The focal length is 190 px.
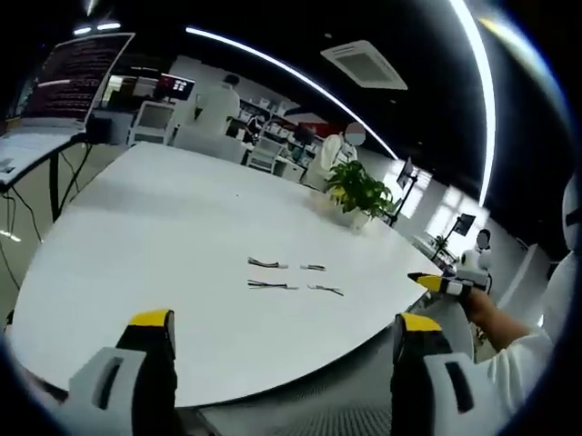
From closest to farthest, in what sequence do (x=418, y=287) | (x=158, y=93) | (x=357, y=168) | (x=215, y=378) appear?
(x=215, y=378)
(x=418, y=287)
(x=357, y=168)
(x=158, y=93)

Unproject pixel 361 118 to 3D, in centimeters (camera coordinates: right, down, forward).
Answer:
(190.2, -283.6, 429.9)

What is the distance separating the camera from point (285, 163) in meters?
3.538

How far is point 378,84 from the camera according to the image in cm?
219.7

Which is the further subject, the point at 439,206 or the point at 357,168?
the point at 439,206

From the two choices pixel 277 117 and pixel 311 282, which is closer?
pixel 311 282

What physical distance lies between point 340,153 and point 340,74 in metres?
2.553

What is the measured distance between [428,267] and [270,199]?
3.793ft

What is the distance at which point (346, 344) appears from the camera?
10.34 inches

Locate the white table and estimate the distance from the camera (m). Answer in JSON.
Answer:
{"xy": [136, 236], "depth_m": 0.257}

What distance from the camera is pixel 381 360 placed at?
0.849 ft

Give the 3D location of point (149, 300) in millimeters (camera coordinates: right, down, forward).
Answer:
(-178, 95, 182)

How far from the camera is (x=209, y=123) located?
2249mm

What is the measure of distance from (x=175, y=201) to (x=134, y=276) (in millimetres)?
273

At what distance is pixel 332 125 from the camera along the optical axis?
5.477 meters

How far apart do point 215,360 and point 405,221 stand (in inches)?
218.68

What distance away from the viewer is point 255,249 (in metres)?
0.407

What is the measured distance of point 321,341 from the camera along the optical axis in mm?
254
